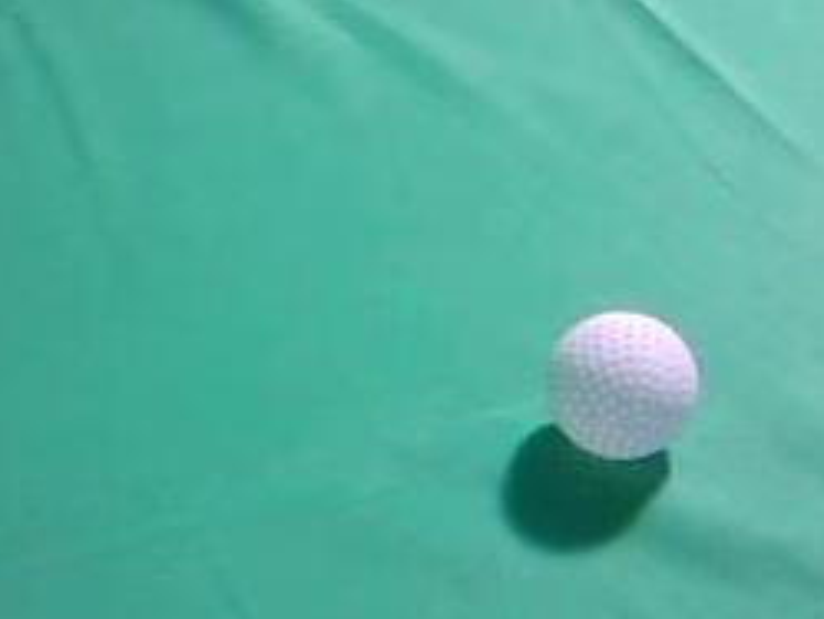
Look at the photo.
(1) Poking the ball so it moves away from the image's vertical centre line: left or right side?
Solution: Left.
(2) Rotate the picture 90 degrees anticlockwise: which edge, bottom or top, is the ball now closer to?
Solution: Top.
